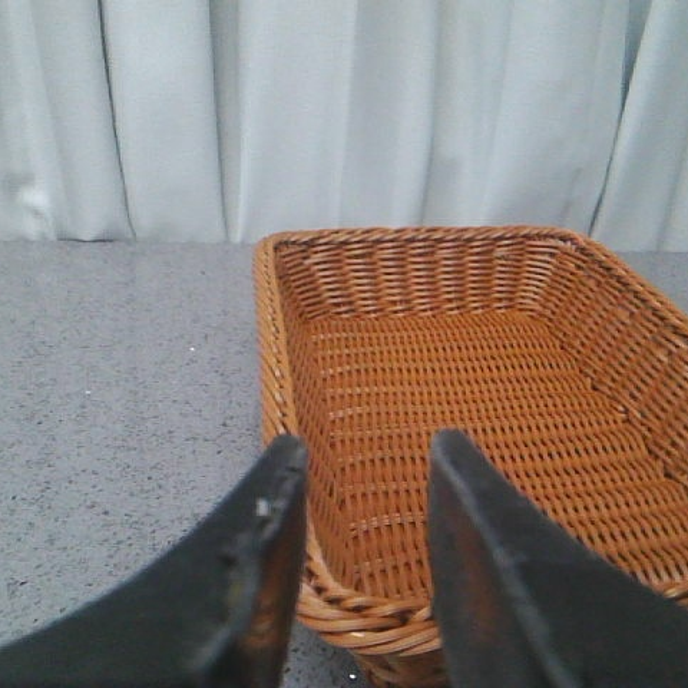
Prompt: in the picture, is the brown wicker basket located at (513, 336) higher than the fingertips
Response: Yes.

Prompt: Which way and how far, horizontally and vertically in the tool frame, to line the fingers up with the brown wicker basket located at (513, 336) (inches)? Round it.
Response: Go 4 inches to the right and 4 inches down.

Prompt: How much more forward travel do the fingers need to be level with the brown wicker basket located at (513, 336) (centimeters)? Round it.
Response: Close to 35 centimeters.

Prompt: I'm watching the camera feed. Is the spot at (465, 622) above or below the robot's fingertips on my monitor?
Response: The spot at (465, 622) appears below the robot's fingertips in the camera image.

